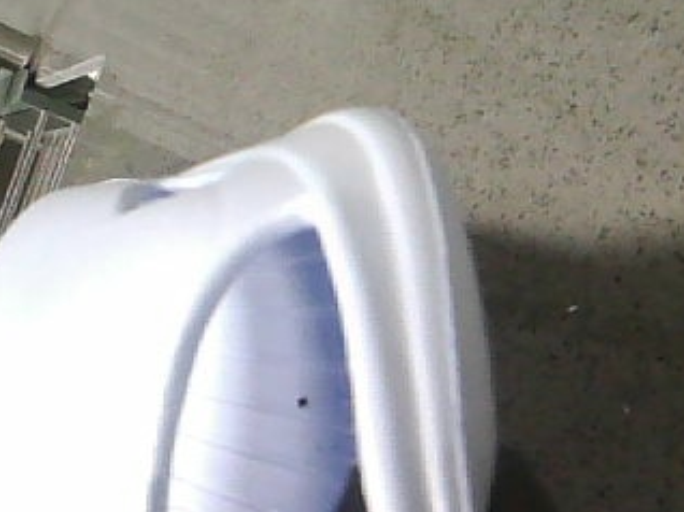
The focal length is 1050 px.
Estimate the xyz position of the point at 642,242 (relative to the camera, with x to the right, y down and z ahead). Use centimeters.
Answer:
(9.2, -0.4, 31.7)

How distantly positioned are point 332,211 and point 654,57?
260mm

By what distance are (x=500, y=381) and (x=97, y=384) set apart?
0.743 feet

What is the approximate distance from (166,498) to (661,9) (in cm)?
27.7

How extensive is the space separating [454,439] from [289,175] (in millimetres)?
43

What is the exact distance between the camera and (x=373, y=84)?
507mm

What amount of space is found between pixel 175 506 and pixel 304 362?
0.100 ft

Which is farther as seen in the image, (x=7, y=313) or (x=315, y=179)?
(x=7, y=313)

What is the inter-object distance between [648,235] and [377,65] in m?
0.227

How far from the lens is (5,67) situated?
3.951 ft

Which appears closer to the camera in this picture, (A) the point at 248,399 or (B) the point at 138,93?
(A) the point at 248,399

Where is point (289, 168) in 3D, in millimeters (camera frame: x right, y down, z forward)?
(-6, -10, 126)

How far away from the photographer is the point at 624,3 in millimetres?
366

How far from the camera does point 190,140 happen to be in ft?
2.281

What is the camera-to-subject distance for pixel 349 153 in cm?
11.8

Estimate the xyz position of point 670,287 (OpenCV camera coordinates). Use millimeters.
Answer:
(96, 9, 301)

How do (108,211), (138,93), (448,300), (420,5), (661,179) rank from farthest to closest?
1. (138,93)
2. (420,5)
3. (661,179)
4. (108,211)
5. (448,300)

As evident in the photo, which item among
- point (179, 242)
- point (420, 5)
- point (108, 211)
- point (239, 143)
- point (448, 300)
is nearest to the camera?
point (448, 300)

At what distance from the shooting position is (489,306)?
370 mm

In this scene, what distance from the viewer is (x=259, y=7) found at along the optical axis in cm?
67.8

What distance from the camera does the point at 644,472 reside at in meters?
0.285

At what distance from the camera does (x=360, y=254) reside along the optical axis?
0.107 metres

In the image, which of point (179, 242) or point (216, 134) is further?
point (216, 134)
